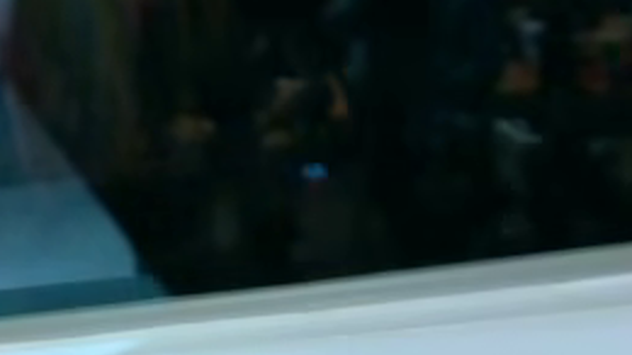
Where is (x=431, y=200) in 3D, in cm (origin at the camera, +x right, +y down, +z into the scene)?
(8.5, 1.9, 63.3)

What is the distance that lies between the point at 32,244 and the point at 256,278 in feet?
0.62

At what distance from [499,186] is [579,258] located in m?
0.08

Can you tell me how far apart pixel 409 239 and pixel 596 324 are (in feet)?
0.47

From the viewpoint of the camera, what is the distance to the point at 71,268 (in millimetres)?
636

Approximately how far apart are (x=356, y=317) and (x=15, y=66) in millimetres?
326

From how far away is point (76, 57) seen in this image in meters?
0.59

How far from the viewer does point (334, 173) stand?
2.047 ft

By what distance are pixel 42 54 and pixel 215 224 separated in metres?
0.19

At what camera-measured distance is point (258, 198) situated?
62.6 centimetres

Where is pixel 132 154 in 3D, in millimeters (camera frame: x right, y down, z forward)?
(-145, -19, 612)

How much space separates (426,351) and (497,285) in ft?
0.23

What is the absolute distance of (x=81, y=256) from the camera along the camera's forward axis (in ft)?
2.08

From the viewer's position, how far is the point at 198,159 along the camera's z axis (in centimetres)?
61.6

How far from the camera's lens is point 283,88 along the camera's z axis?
23.80 inches

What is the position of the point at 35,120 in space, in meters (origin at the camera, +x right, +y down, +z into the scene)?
(-0.221, -0.046, 0.601)

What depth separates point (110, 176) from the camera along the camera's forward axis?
2.021ft

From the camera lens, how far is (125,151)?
611 mm
